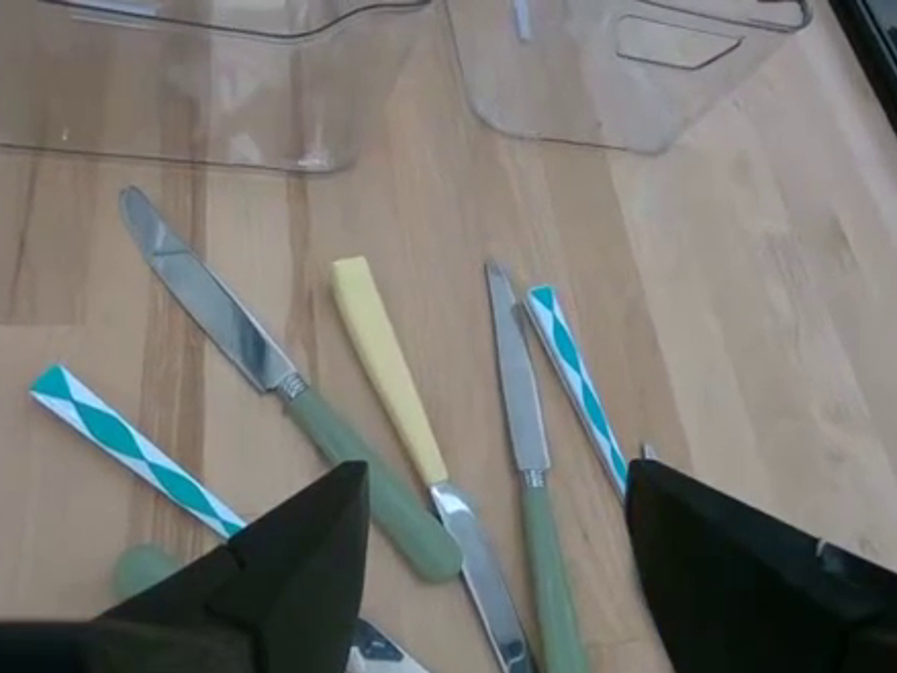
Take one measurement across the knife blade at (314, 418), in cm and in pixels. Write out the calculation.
True size ≈ 21.5 cm
Edge pixels: (121, 201), (452, 574)
Size in pixels = sqrt((452 - 121)^2 + (574 - 201)^2) = 499 px
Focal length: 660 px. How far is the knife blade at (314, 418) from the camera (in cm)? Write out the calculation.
Depth = focal length * true size / size in pixels = 660 * 21.5 / 499 = 28.4 cm
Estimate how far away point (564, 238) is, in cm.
36.7
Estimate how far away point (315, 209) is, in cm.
32.1
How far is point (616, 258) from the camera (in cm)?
37.3
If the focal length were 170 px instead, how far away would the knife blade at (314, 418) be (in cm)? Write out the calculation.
Depth = focal length * true size / size in pixels = 170 * 21.5 / 499 = 7.3 cm
